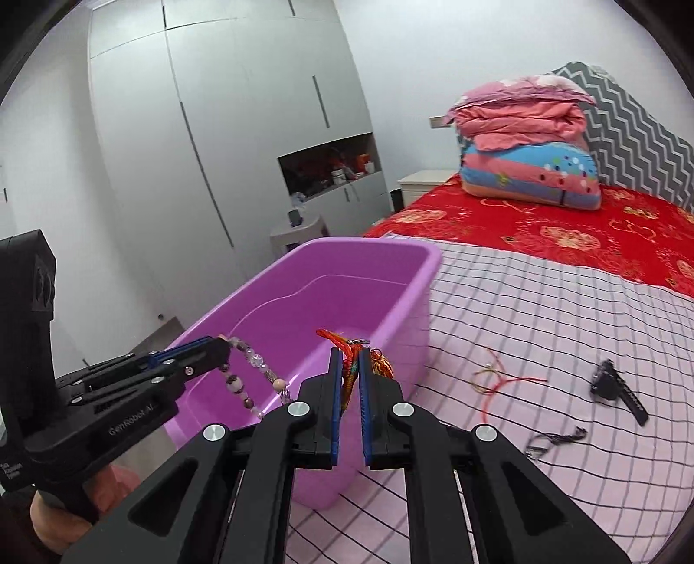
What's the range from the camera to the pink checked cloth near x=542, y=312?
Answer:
about 0.42 metres
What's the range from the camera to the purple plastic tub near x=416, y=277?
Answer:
about 0.28 metres
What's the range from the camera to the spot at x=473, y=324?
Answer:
about 0.45 metres
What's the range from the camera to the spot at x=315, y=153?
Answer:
about 2.15 metres
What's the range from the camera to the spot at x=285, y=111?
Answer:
about 1.47 metres
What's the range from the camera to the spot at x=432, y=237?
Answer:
about 0.79 metres
